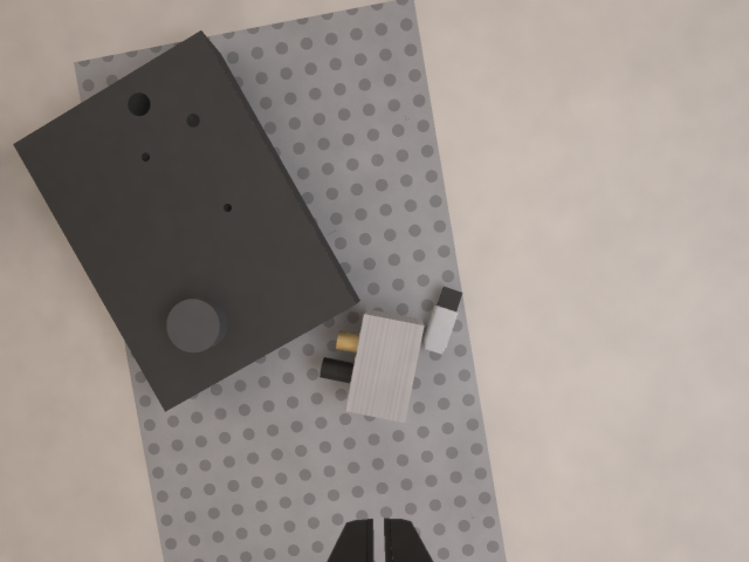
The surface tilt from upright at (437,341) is 87 degrees.
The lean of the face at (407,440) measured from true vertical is 90 degrees.
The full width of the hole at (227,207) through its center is 0.005m.
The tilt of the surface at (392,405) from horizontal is 0 degrees.
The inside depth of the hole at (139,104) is 0.024m.
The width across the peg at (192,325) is 0.033m.
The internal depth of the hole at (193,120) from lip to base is 0.007m.
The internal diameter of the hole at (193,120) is 0.009m.
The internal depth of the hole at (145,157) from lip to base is 0.008m.
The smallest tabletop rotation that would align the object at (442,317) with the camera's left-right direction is 72 degrees.
